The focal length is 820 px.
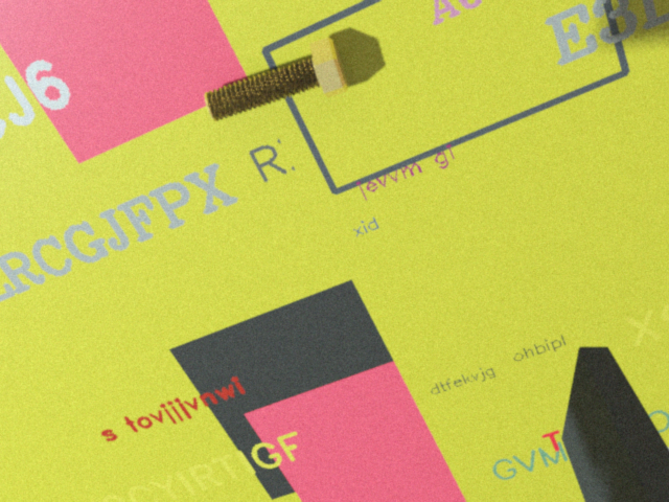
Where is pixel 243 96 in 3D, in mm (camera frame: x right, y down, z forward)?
(-33, -56, 298)

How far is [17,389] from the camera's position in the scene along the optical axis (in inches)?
15.11

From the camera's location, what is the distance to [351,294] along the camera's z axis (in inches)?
14.21

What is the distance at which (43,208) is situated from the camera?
33.5 centimetres

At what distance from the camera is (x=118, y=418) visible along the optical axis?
39.5 centimetres

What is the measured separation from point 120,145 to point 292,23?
0.084 m

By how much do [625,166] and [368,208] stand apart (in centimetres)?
10.4

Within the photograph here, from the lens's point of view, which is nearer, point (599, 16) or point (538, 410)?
point (599, 16)

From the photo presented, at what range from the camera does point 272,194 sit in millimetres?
335

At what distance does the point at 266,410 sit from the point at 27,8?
20.9 centimetres

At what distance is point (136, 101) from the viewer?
0.313m

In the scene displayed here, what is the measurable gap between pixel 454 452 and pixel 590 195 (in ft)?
0.489

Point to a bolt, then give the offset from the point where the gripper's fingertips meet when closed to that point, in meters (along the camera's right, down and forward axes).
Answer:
[281, 83], offset (-0.006, -0.087, 0.150)

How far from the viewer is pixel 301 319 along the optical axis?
1.205ft

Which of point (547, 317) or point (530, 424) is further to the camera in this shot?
point (530, 424)

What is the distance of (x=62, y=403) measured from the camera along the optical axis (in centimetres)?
38.9

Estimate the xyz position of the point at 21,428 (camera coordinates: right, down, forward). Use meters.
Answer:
(-0.154, 0.087, 0.396)
